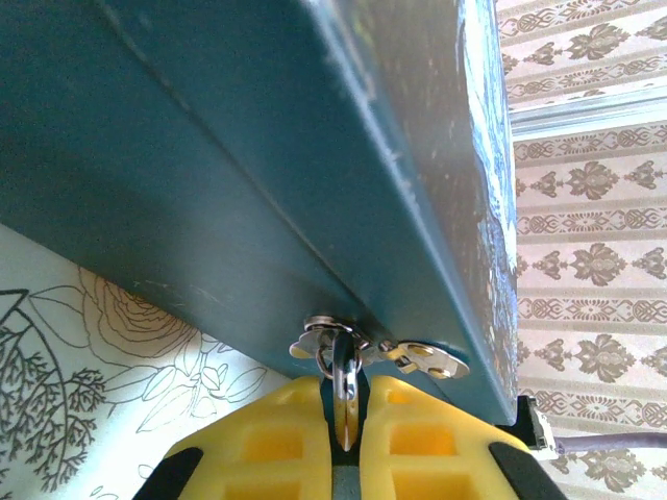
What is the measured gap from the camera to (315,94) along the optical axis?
0.127 feet

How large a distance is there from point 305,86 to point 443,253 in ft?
0.11

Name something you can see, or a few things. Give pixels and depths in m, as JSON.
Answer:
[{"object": "blue tin", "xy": [208, 157], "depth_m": 0.049}, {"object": "padlock", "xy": [343, 377], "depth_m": 0.079}]

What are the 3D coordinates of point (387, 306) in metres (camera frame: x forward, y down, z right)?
(0.075, 0.010, 0.009)

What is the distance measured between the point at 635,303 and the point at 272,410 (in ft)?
2.25

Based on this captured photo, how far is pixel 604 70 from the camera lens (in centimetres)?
60.3

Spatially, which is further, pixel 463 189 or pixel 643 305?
pixel 643 305

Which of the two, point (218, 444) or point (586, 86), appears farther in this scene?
point (586, 86)

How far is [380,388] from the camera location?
0.276ft

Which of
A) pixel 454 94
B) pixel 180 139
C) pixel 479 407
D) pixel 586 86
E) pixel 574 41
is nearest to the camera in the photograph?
pixel 180 139

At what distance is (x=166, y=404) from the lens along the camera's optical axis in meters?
0.10

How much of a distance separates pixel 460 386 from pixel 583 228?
25.62 inches

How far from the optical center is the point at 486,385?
10.6 centimetres

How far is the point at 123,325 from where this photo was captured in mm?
95

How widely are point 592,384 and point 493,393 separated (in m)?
0.60

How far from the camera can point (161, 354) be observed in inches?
4.08

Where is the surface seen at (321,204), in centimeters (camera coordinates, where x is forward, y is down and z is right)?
(5.3, -0.6, -0.2)

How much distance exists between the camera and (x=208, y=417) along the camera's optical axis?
11.7cm
